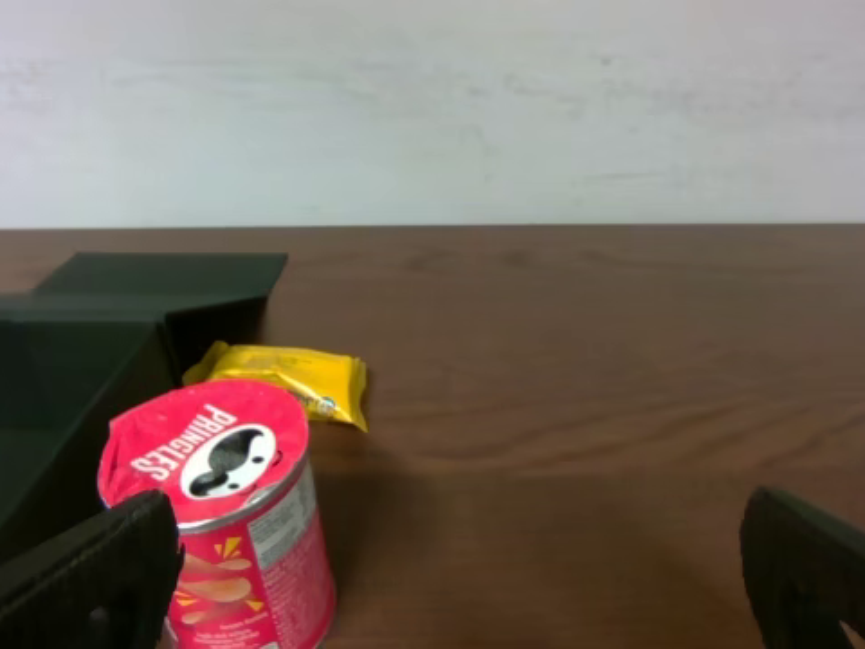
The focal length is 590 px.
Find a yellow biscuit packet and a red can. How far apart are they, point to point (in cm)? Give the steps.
Yellow biscuit packet: at (321, 377), depth ≈ 35.1 cm
Red can: at (209, 444), depth ≈ 20.1 cm
Gap in the image plane ≈ 1.1 cm
Depth gap = 35.1 - 20.1 = 15.0 cm
Straight-line distance = √(gap in the image plane² + depth gap²) = √(1.1² + 15.0²) = 15.0 cm
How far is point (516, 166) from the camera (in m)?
0.58
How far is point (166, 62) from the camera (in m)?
0.53
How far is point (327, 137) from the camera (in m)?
0.57
